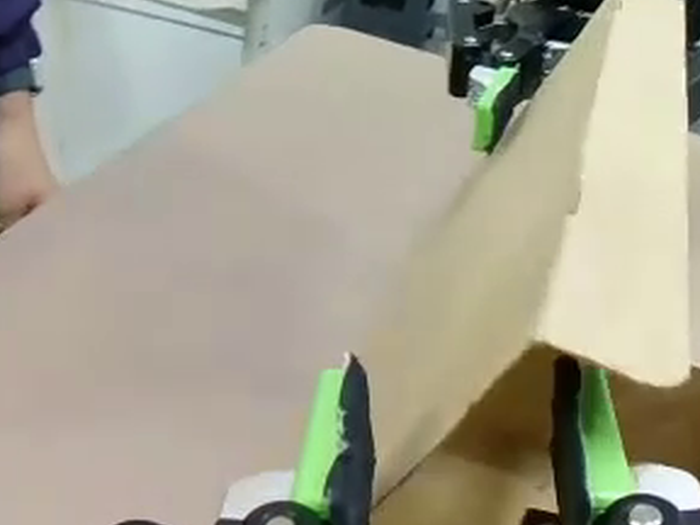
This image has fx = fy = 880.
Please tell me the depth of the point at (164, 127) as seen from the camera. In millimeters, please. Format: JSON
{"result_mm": 678}
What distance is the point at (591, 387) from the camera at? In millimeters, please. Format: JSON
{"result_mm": 133}
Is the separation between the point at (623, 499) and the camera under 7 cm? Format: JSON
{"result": false}
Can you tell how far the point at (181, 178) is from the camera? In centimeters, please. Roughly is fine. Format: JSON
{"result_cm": 63}
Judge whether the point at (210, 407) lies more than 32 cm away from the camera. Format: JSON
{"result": true}
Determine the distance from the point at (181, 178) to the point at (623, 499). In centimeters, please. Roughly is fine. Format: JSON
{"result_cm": 55}
